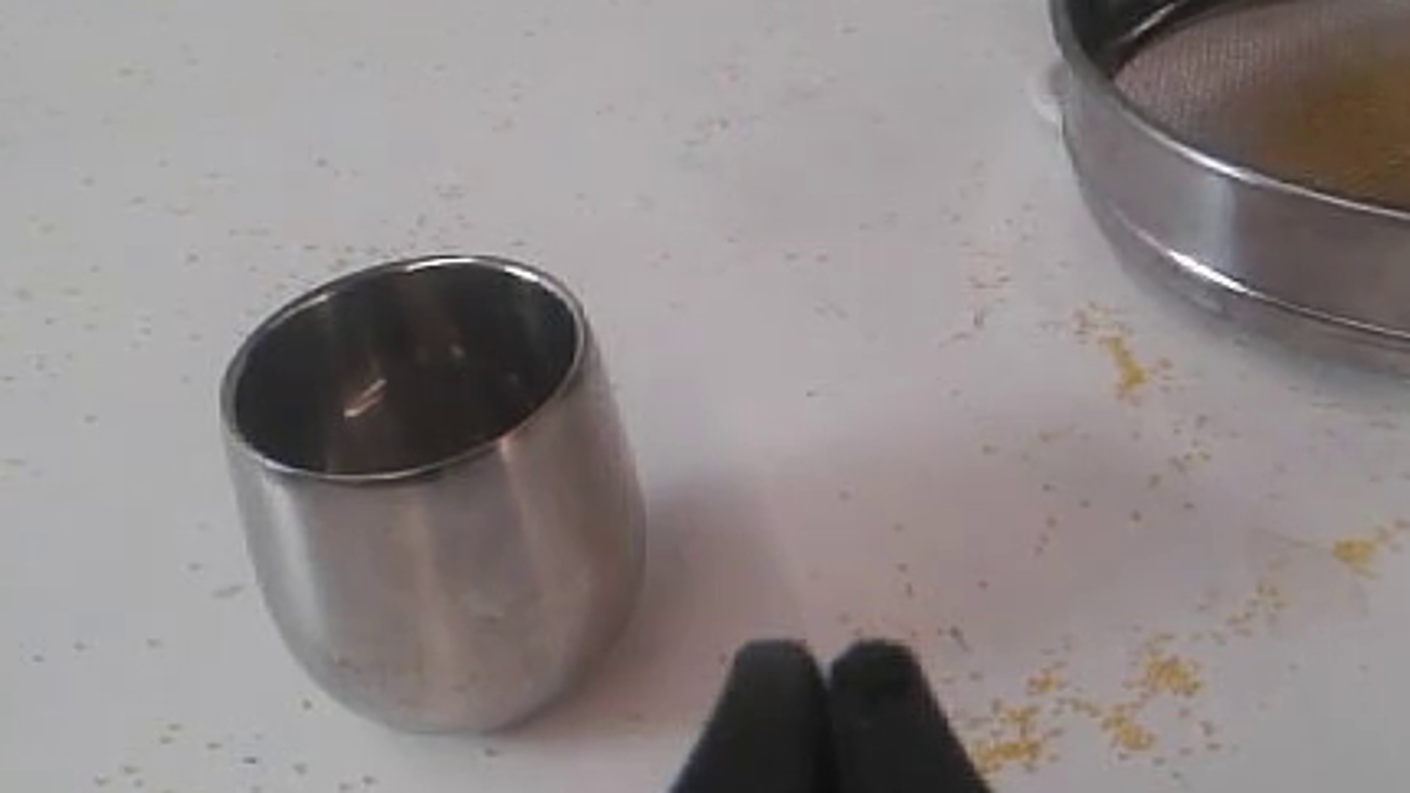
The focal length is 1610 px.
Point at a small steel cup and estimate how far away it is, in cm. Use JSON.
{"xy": [437, 489], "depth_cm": 26.4}
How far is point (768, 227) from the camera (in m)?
0.454
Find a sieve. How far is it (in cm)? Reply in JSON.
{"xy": [1329, 240], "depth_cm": 34.8}
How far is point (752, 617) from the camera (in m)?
0.332
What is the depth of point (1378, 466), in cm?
35.7
